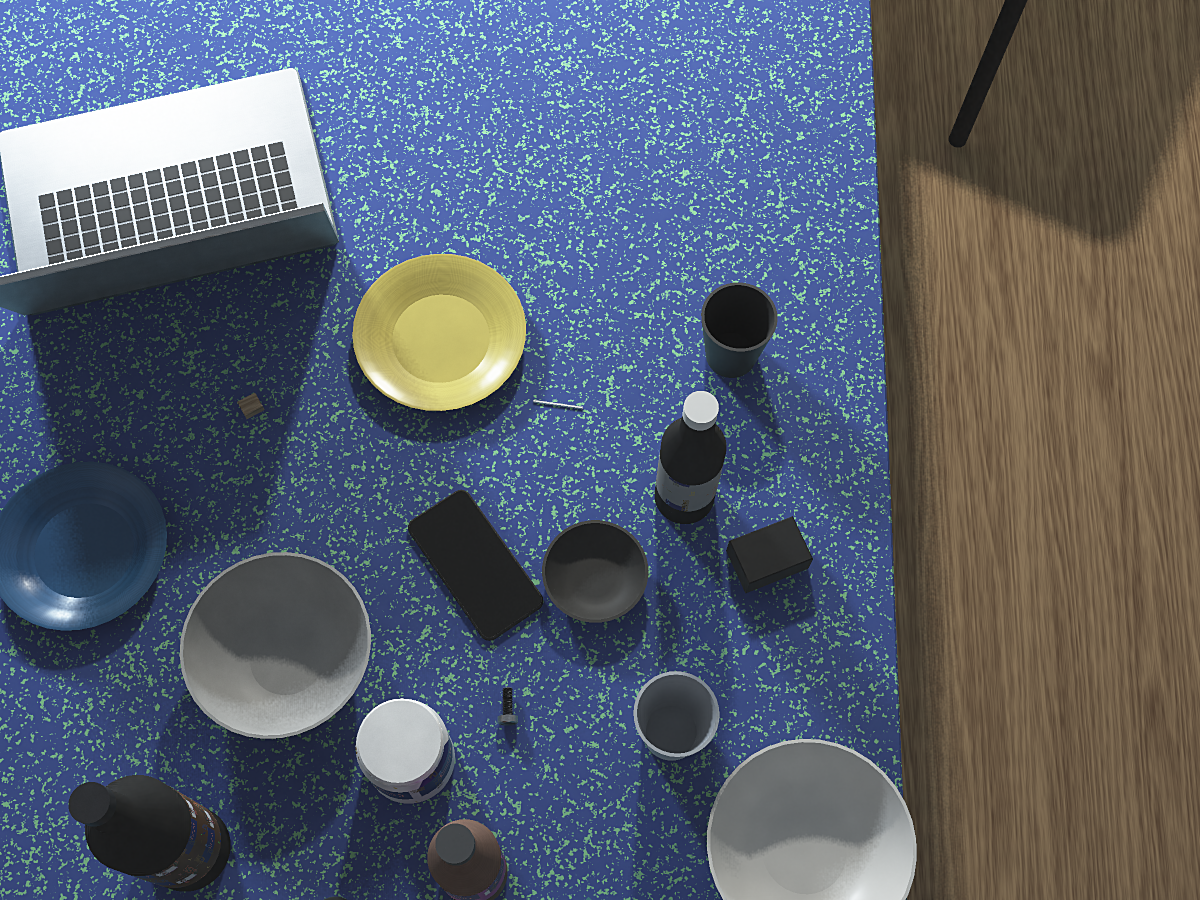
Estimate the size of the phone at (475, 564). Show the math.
Real size: about 14.5 cm
Edges: (434, 505), (516, 623)
Apparent size = sqrt((516 - 434)^2 + (623 - 505)^2) = 144 px
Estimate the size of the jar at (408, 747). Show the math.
Real size: about 8.0 cm
Edges: (373, 783), (439, 717)
Apparent size = sqrt((439 - 373)^2 + (783 - 717)^2) = 93 px
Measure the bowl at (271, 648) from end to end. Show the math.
Real size: about 17.5 cm
Edges: (206, 714), (344, 576)
Apparent size = sqrt((344 - 206)^2 + (714 - 576)^2) = 195 px
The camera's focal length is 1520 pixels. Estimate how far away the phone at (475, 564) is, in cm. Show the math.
Distance = focal length * real size / apparent size = 1520 * 14.5 / 144 = 153.1 cm
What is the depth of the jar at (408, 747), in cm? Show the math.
Distance = focal length * real size / apparent size = 1520 * 8.0 / 93 = 130.8 cm
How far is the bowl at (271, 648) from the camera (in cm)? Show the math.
Distance = focal length * real size / apparent size = 1520 * 17.5 / 195 = 136.4 cm
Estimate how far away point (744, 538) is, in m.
1.465
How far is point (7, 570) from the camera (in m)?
1.465
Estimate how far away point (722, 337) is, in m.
1.575
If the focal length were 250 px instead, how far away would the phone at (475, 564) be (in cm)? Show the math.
Distance = focal length * real size / apparent size = 250 * 14.5 / 144 = 25.2 cm
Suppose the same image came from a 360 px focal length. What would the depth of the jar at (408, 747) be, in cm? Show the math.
Distance = focal length * real size / apparent size = 360 * 8.0 / 93 = 31.0 cm
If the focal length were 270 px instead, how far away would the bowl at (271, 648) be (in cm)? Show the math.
Distance = focal length * real size / apparent size = 270 * 17.5 / 195 = 24.2 cm
